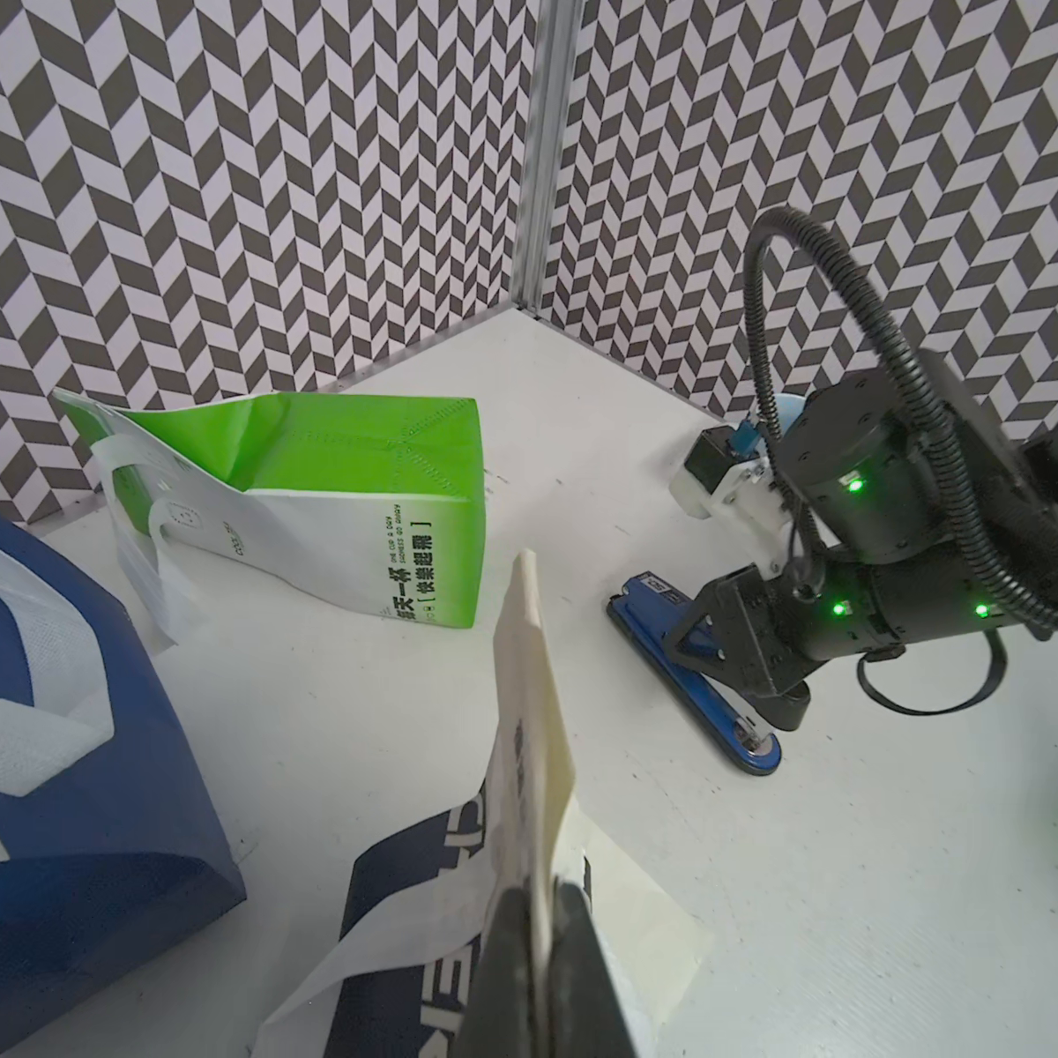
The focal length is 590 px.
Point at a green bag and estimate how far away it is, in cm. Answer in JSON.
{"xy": [321, 487], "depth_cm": 35.0}
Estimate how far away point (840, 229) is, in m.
0.565
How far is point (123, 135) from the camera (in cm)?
38.1
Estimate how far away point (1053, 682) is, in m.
0.486
